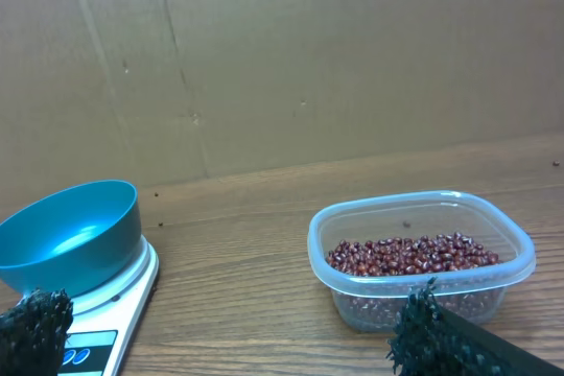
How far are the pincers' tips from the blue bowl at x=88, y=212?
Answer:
15.8 in
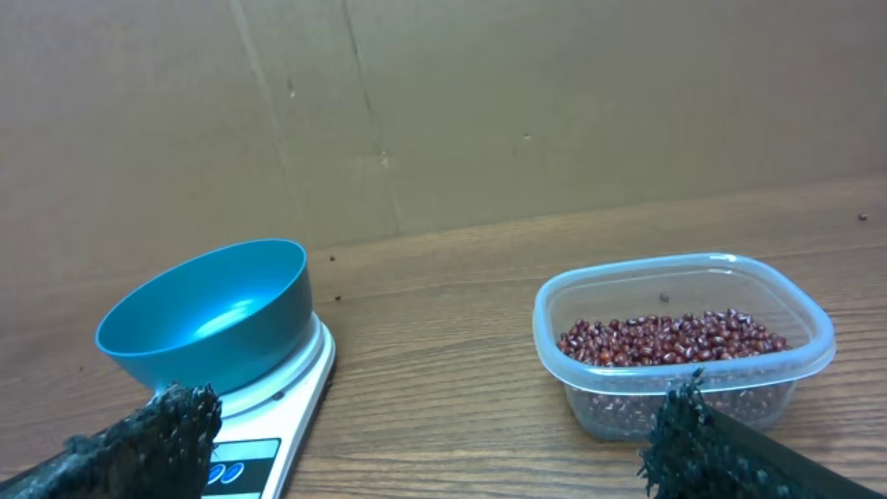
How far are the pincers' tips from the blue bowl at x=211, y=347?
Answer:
10.4 in
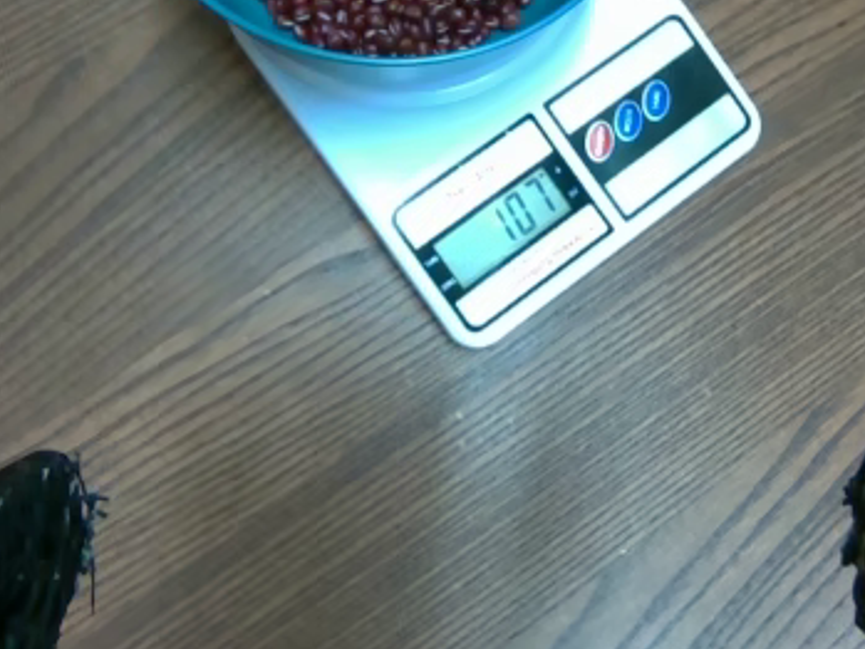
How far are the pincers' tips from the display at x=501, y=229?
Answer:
8.3 in
